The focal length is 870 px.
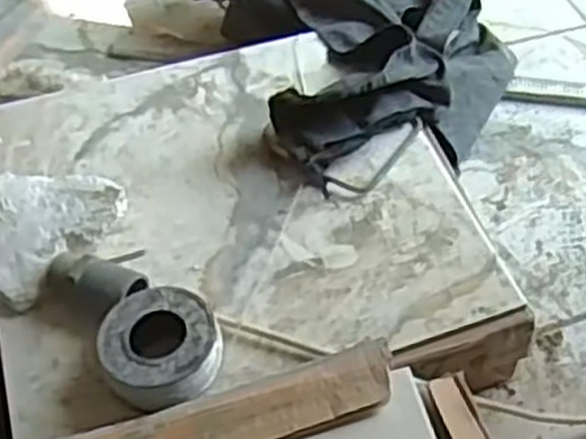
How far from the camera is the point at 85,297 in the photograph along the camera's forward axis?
69.5 centimetres

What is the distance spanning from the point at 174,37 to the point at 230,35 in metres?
0.074

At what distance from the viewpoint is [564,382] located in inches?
30.78

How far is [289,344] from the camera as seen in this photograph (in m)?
0.693

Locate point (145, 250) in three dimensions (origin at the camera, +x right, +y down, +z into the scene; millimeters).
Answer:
(-123, 26, 757)

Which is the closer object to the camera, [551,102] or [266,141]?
[266,141]

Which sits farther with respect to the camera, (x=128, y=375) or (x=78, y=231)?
(x=78, y=231)

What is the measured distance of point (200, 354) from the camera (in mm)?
647

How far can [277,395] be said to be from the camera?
24.18 inches

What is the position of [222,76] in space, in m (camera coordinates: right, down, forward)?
(-0.072, -0.148, 0.906)

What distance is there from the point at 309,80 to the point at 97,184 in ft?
0.875

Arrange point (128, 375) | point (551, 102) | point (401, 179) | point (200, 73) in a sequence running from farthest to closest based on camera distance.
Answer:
point (551, 102) → point (200, 73) → point (401, 179) → point (128, 375)

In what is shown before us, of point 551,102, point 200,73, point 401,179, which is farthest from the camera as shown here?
point 551,102

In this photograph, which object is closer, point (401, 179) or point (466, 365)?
point (466, 365)

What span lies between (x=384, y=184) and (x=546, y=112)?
32.9 cm

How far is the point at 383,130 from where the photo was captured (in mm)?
830

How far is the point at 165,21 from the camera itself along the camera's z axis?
3.807ft

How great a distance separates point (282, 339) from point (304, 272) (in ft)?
0.215

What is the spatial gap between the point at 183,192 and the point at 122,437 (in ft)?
0.863

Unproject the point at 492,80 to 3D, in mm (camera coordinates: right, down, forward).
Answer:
(240, -169, 1028)

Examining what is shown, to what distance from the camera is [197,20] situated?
116.1 centimetres

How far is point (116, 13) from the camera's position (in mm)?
1194

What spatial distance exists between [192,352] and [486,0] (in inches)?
29.92
